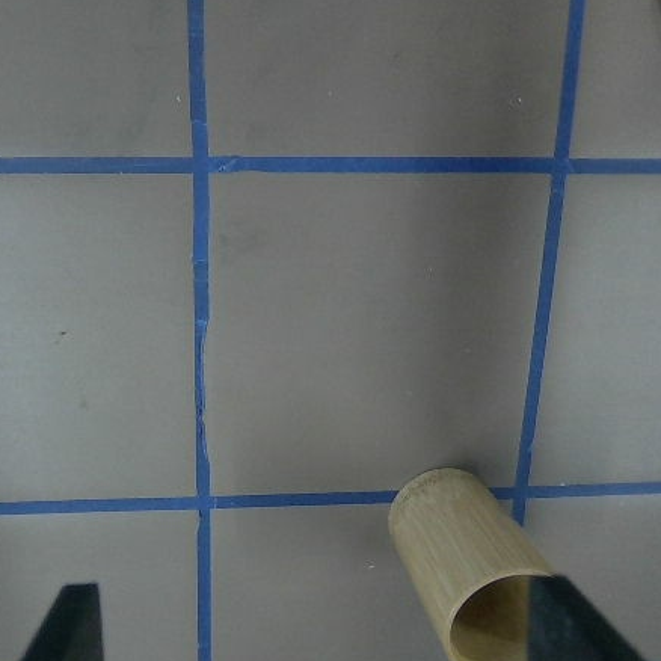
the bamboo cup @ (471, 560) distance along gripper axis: 24.8 centimetres
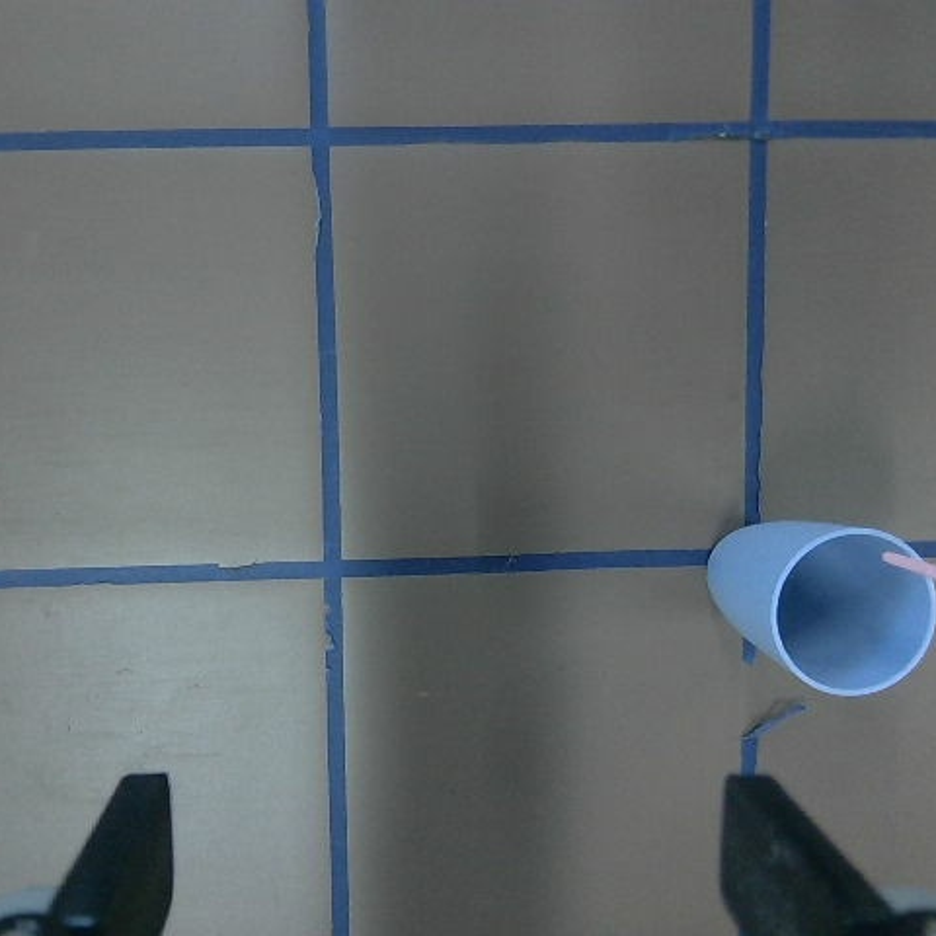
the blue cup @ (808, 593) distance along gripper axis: 34.5 centimetres
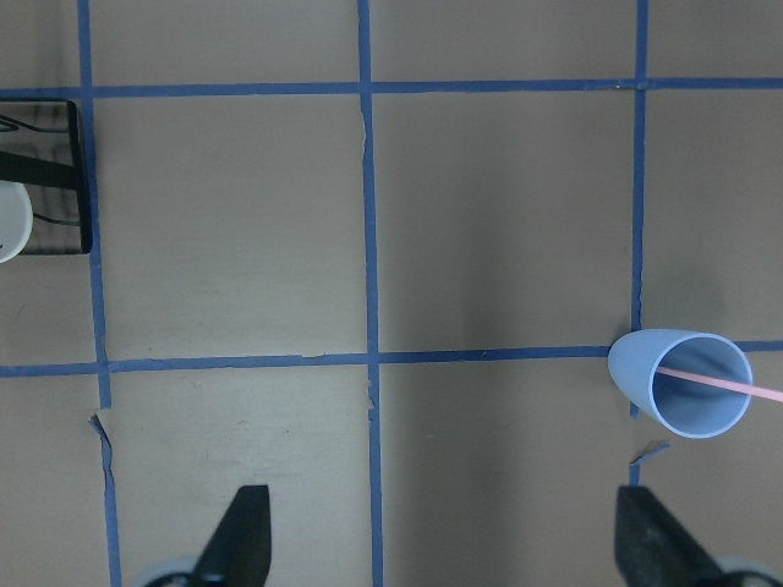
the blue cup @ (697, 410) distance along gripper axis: 28.9 centimetres
